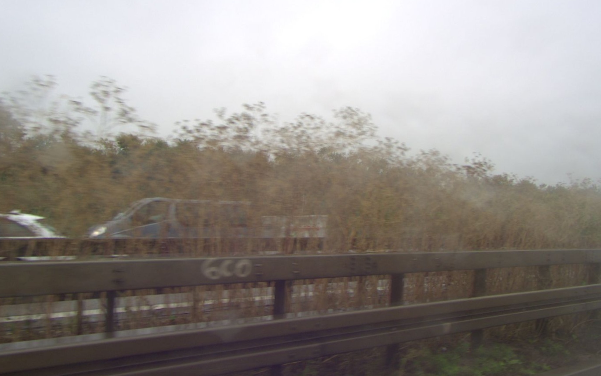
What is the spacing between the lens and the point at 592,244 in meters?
6.63

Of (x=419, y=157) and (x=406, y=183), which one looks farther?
(x=419, y=157)

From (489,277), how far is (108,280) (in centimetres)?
467

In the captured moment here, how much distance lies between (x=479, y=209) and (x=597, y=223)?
98.2 inches

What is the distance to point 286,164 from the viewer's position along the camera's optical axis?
4.48 metres

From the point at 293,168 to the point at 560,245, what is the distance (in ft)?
14.4

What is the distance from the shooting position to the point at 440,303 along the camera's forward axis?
407 centimetres

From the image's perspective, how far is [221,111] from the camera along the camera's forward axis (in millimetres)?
4002

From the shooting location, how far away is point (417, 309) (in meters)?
3.85

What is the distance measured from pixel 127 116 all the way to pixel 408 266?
9.38 ft

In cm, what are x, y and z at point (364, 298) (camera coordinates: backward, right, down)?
(-475, 70, 116)

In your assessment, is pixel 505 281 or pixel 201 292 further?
pixel 505 281

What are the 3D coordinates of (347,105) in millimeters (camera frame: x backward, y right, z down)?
(-4896, 512, -872)

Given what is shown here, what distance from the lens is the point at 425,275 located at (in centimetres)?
508

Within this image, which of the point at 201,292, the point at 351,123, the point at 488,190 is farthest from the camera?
the point at 488,190

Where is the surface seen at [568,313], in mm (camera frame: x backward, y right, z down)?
(-6248, 3728, 1697)

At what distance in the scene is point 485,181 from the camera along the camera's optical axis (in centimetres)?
531

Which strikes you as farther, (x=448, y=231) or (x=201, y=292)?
(x=448, y=231)

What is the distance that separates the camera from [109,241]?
318 centimetres

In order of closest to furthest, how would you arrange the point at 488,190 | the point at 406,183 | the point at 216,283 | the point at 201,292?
the point at 216,283 < the point at 201,292 < the point at 406,183 < the point at 488,190

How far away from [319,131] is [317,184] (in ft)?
1.88

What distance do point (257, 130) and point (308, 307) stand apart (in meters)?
1.73

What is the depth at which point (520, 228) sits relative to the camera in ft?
19.3
